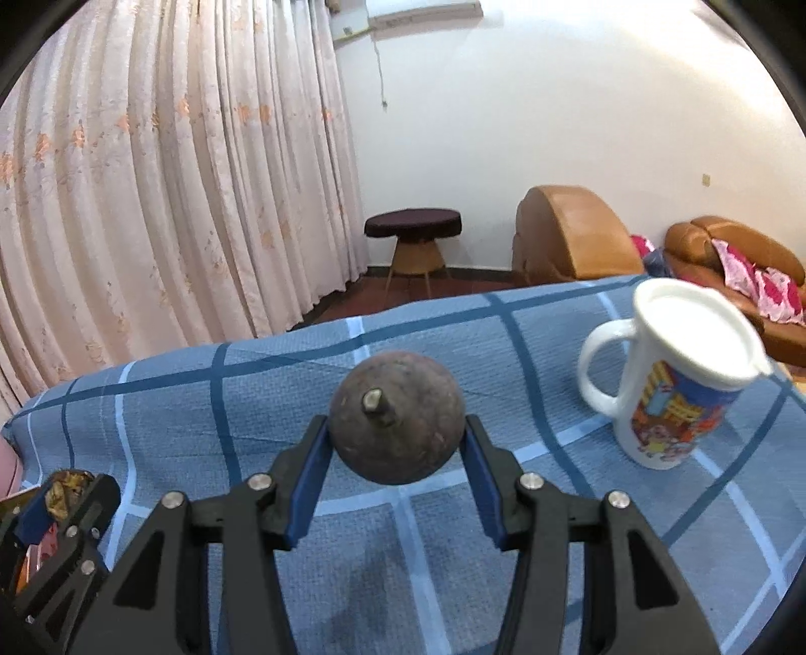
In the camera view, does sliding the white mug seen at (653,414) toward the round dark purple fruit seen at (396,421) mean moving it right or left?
left
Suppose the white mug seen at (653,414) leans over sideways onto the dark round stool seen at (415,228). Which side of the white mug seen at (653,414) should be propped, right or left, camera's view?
left
